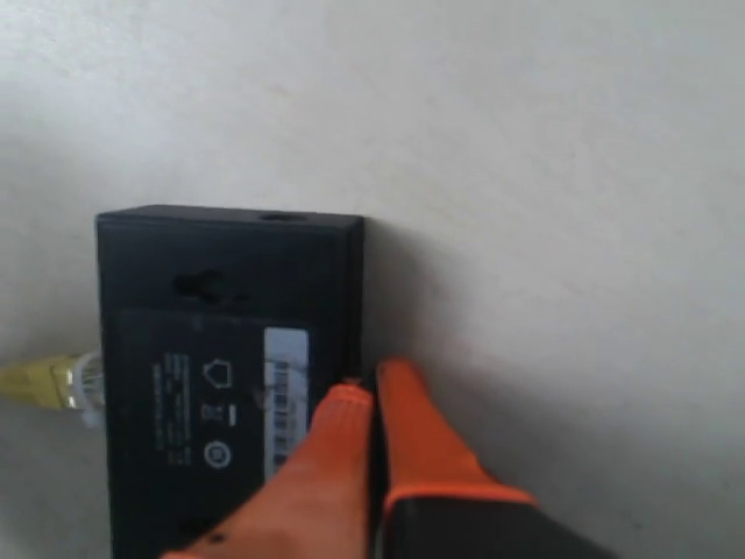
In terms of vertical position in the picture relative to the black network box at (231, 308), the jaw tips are further down.
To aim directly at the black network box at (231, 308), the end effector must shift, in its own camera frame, up.
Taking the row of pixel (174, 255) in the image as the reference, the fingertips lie below it.
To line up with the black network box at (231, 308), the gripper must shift left.
